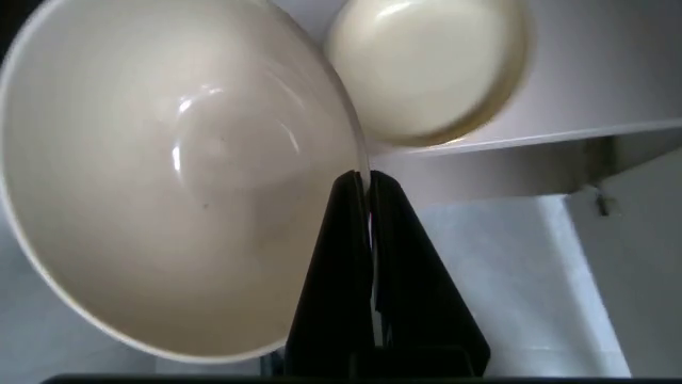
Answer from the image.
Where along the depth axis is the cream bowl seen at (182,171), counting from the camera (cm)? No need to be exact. Roughly 19 centimeters.
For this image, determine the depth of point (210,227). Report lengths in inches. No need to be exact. Roughly 8 inches.
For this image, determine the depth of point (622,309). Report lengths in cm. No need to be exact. I'd estimate 45 centimeters.
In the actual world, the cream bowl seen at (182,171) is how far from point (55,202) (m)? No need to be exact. Roughly 0.06 meters in a straight line.
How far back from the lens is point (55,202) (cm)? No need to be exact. I'd say 16 centimeters.
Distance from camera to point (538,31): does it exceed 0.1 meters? yes
